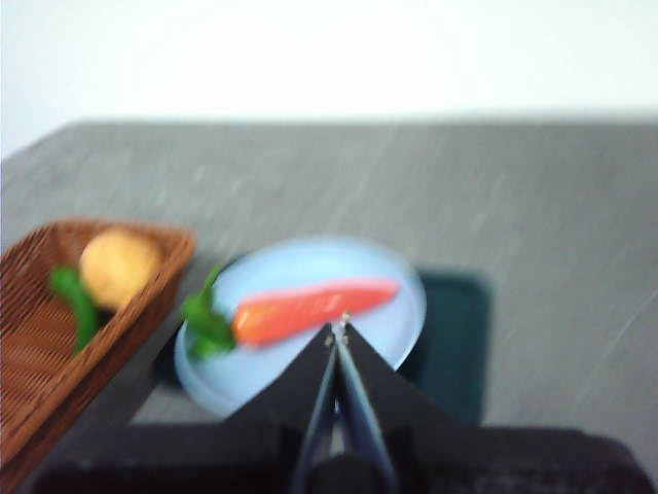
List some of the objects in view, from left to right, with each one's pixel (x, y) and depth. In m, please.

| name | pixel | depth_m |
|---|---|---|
| brown woven basket | [28, 351] | 0.423 |
| green chili pepper | [65, 282] | 0.442 |
| yellow potato | [117, 263] | 0.412 |
| green chili pepper | [212, 330] | 0.364 |
| light blue plate | [221, 384] | 0.359 |
| red carrot | [263, 318] | 0.369 |
| dark green tray | [447, 361] | 0.359 |

